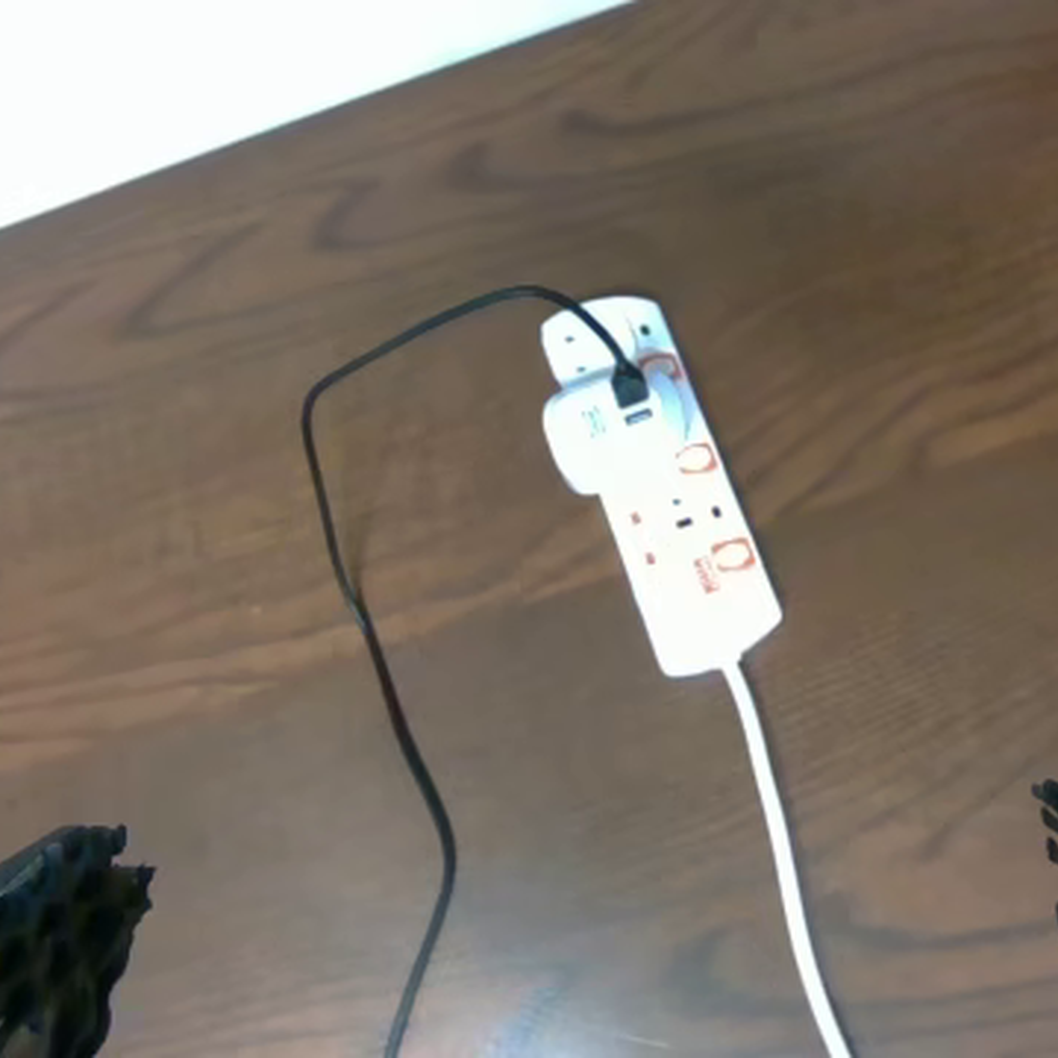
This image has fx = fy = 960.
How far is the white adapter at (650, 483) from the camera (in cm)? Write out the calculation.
Real size ≈ 19.8 cm
Opposite edges: (581, 321), (727, 664)
Size in pixels = √((727 - 581)² + (664 - 321)²) = 373 px
Distance = focal length · real size / size in pixels = 960 · 19.8 / 373 = 51.0 cm
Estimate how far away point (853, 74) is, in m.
0.563
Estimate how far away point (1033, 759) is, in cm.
45.3
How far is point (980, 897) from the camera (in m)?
0.440
